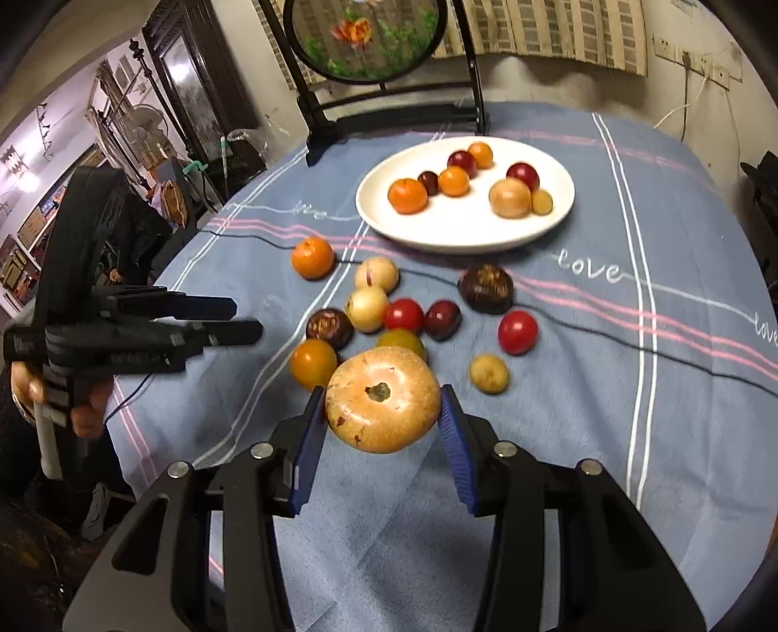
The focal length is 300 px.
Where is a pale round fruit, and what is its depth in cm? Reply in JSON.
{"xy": [382, 402], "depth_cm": 10.5}
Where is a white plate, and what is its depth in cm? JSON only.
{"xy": [452, 224], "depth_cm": 30.3}
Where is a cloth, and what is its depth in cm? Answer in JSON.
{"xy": [384, 549], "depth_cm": 14.9}
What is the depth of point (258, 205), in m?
0.472
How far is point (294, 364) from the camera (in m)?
0.220
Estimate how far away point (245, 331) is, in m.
0.173
